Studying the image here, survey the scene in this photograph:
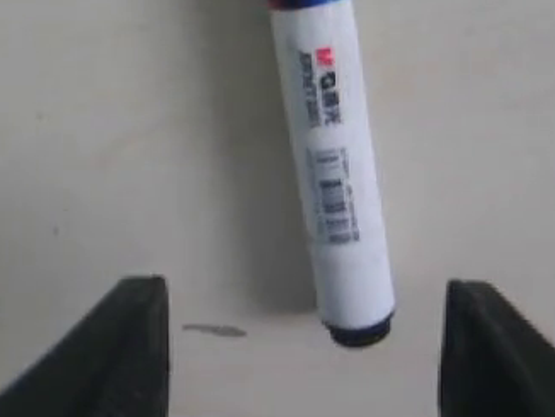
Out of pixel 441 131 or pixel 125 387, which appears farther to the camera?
pixel 441 131

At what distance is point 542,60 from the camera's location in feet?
0.51

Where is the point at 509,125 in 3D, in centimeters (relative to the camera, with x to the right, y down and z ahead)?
(4.5, -1.6, 16.0)

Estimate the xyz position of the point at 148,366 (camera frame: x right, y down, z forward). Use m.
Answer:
(-0.016, 0.020, 0.109)

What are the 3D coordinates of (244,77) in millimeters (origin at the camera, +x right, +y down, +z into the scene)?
(-6, -25, 159)

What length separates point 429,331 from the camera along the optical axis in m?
0.18

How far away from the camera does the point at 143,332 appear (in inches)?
4.11

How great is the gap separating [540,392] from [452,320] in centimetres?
2.7

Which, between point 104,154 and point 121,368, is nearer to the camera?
point 121,368

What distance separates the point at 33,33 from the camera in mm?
158

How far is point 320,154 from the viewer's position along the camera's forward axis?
0.15 metres

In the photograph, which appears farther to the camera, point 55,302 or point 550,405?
point 55,302

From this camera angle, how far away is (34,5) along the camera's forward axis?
0.15m

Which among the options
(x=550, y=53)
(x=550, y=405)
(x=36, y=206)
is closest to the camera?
(x=550, y=405)

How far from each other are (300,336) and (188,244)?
32 mm

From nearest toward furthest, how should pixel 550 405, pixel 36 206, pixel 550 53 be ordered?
pixel 550 405 → pixel 550 53 → pixel 36 206

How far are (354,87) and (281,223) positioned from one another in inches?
1.53

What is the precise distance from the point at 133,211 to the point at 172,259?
1.3 centimetres

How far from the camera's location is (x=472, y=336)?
0.342 feet

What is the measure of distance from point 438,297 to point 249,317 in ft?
0.13

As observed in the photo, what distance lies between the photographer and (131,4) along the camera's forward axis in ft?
0.51

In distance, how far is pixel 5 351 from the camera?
0.19 metres

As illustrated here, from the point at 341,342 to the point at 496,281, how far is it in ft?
0.12
